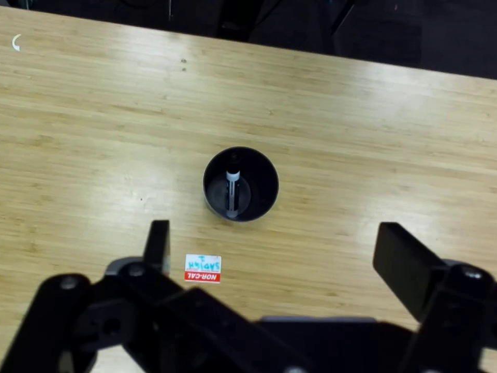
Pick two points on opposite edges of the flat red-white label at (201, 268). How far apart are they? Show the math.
Physical size ≈ 5.2 cm
Edge pixels: (185, 268), (220, 269)
Size in the image = √((220 − 185)² + (269 − 268)²) = 35 px
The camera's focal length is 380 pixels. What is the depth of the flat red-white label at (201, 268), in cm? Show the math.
Distance from the camera = focal length × physical size / size in the image = 380 × 5.2 / 35 = 56.5 cm
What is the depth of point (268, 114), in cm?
58.0
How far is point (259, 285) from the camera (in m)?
0.55
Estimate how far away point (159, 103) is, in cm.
57.2
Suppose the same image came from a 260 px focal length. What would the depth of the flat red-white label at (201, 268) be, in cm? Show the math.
Distance from the camera = focal length × physical size / size in the image = 260 × 5.2 / 35 = 38.6 cm
